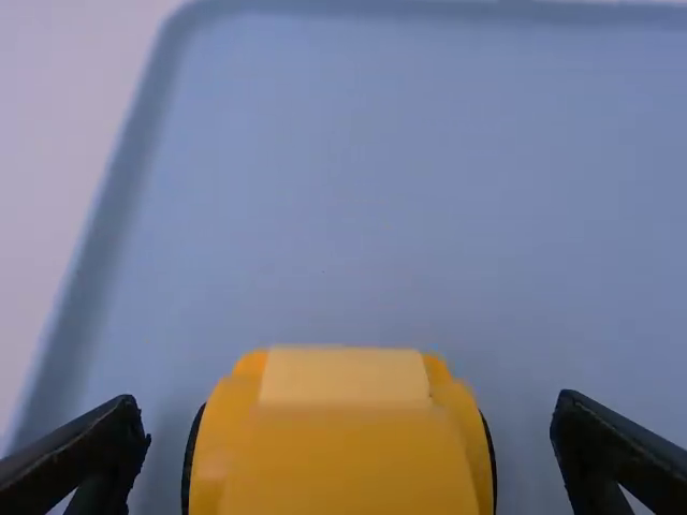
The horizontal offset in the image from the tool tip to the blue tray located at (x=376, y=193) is 10 mm to the right.
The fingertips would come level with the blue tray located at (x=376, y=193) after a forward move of 76 mm.
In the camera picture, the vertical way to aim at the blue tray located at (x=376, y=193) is up.
